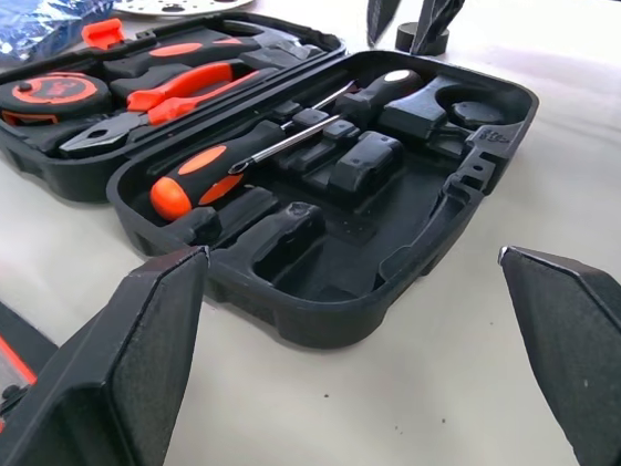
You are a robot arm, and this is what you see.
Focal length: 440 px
**Question:** How far is point (156, 48) from where the picture was taken? No need to be exact. Reply in plain English.
**Answer:** From the viewpoint of this photo, point (156, 48) is 331 millimeters away.

**Question:** How much distance separates the camera from point (279, 364)? No need to be exact. Reply in plain English.
**Answer:** The distance between the lens and point (279, 364) is 157 millimeters.

**Question:** Point (378, 439) — depth? No need to be exact. Reply in plain English.
**Answer:** Point (378, 439) appears at a camera distance of 134 millimeters.

